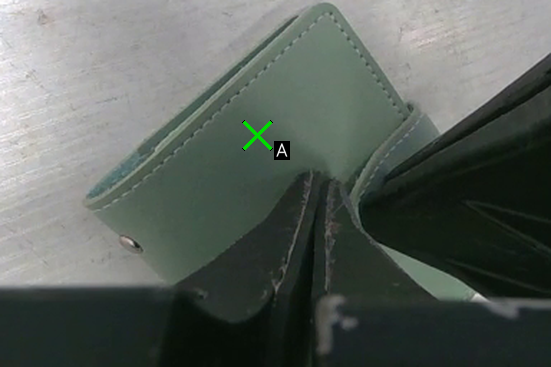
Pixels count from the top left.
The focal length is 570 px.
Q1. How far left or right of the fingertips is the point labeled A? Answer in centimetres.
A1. 1.6 cm left.

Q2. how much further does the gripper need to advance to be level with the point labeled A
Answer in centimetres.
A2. 0.8 cm.

